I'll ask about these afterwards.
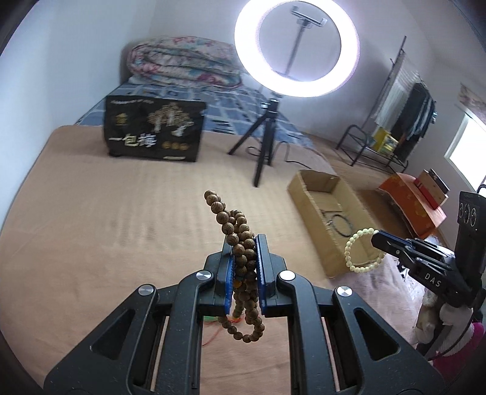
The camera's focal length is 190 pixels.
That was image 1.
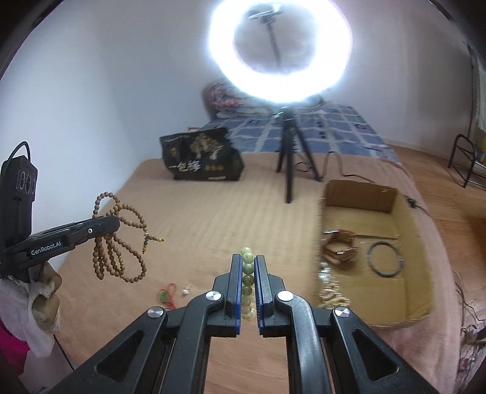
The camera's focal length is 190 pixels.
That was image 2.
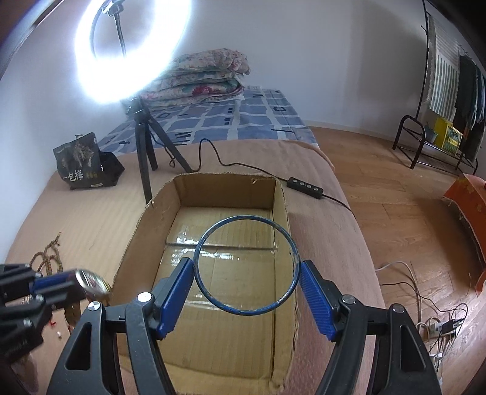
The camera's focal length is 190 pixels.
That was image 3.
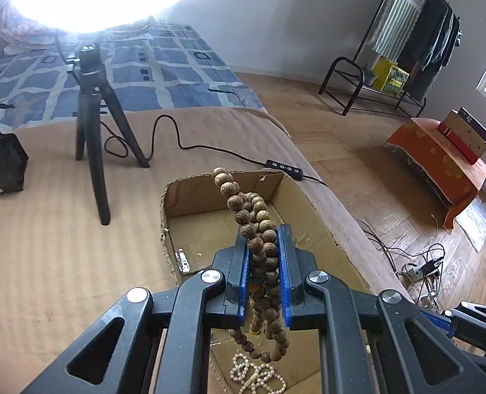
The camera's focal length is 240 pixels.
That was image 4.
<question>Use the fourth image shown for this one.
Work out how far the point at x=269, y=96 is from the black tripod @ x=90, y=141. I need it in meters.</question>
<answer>1.392 m</answer>
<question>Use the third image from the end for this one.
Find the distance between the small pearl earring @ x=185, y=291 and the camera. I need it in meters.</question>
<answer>0.273 m</answer>
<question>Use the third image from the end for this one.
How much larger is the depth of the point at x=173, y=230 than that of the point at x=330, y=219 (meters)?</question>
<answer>0.057 m</answer>
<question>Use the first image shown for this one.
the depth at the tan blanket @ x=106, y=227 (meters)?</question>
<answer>0.243 m</answer>
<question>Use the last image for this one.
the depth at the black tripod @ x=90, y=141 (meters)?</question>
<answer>0.221 m</answer>
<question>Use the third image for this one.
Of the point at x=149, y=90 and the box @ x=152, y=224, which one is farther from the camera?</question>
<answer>The point at x=149, y=90</answer>
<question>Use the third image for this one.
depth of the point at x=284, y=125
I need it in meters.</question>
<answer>0.617 m</answer>
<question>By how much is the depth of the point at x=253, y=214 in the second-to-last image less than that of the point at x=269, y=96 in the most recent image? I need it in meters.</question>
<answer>1.146 m</answer>
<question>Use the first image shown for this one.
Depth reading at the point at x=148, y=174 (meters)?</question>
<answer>0.362 m</answer>
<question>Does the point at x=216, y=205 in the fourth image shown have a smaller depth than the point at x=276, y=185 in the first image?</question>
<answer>Yes</answer>
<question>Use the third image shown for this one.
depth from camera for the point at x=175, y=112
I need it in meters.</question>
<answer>0.830 m</answer>
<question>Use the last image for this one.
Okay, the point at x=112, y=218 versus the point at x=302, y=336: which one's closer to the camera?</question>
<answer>The point at x=302, y=336</answer>
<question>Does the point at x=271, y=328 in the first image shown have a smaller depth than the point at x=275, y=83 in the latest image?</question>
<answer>Yes</answer>
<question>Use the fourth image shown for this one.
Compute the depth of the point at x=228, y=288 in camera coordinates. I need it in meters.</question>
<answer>0.078 m</answer>
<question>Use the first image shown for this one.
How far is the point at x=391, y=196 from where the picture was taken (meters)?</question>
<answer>1.357 m</answer>
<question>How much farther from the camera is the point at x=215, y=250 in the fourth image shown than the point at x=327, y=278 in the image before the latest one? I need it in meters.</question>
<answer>0.062 m</answer>
